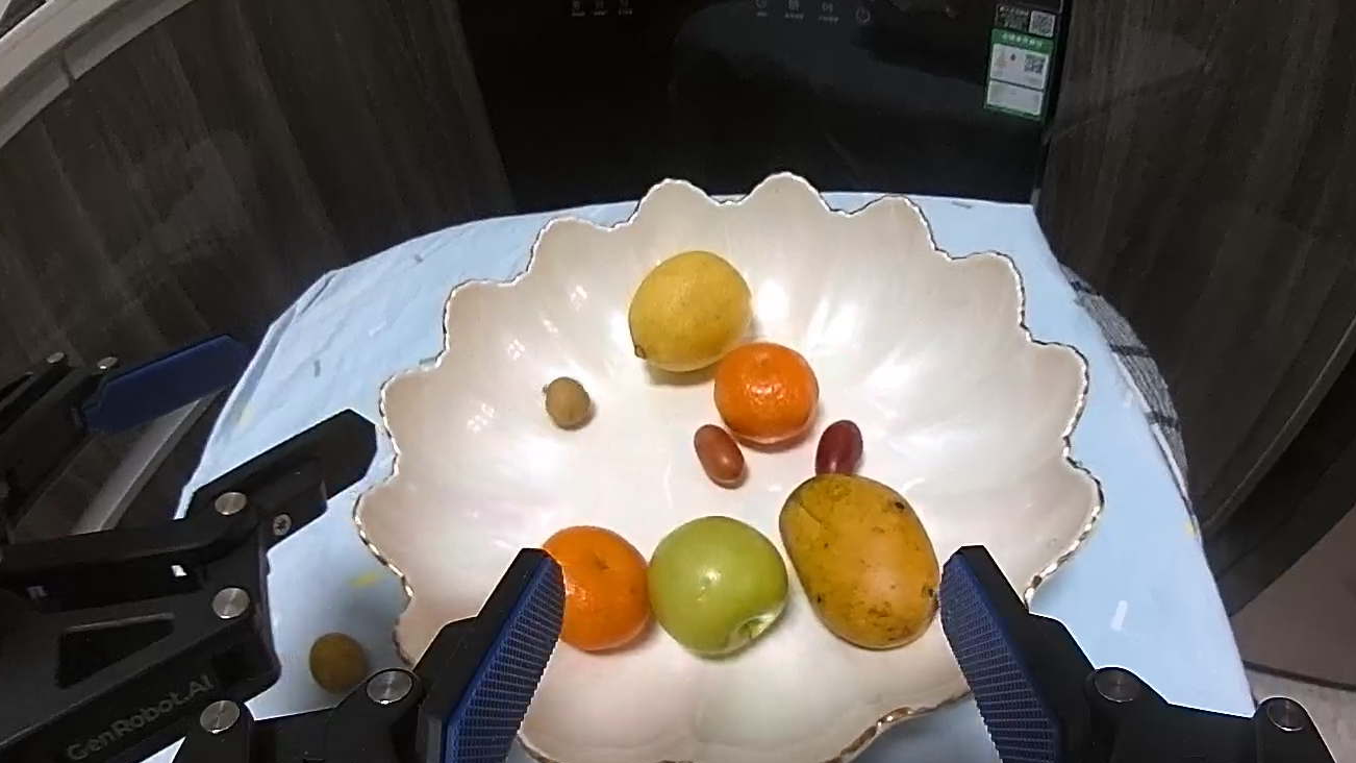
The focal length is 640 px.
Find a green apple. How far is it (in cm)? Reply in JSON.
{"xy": [719, 582], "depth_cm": 20.2}
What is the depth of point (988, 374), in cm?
25.9
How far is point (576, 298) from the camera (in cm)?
31.4
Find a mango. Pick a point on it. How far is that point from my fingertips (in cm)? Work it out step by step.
Where the fingertips would meet: at (756, 564), depth ≈ 12.9 cm
Mango: at (859, 564), depth ≈ 20.6 cm
Forward = object depth - fingertip depth = 20.6 - 12.9 = 7.7 cm
Right of the fingertips ≈ 3.5 cm
Down from the fingertips ≈ 2.2 cm
Total distance = √(forward² + right² + down²) = √(7.7² + 3.5² + 2.2²) = 8.7 cm
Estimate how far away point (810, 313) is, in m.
0.320
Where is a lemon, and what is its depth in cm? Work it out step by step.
Pixel: (691, 311)
Edges: (638, 354), (738, 272)
Span in pixels = √((738 - 638)² + (354 - 272)²) = 129 px
Real span ≈ 5.9 cm
Distance = focal length · real span / span in pixels = 640 · 5.9 / 129 = 29.3 cm
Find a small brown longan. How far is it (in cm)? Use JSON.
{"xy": [568, 402], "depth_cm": 29.1}
